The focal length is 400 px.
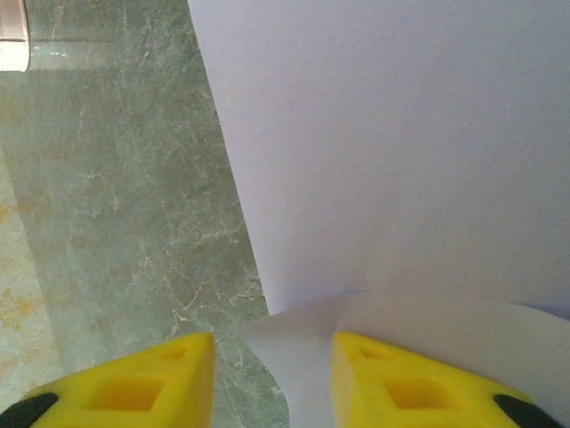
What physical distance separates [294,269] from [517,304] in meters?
0.05

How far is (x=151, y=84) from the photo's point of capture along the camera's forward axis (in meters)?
0.14

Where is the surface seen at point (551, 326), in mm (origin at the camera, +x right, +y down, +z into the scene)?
(39, 16, 60)

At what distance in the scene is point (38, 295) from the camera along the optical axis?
0.57m

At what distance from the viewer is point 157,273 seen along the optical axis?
7.07 inches

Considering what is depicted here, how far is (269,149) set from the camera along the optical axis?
0.326 feet

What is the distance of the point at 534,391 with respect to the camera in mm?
63

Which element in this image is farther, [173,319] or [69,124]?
[69,124]

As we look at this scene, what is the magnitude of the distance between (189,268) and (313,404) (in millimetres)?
71

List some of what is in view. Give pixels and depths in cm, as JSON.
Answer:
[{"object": "sheet", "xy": [403, 141], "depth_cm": 7.1}]

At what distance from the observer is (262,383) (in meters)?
0.13

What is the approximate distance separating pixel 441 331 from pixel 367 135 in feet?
0.13

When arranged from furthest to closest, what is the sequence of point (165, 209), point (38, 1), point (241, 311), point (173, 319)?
point (38, 1)
point (173, 319)
point (165, 209)
point (241, 311)

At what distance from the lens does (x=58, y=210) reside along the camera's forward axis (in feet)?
1.03

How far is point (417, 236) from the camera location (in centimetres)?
7.4

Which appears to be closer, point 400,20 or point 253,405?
point 400,20

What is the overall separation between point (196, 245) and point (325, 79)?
8.3cm

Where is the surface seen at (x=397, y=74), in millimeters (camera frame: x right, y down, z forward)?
(19, -24, 69)
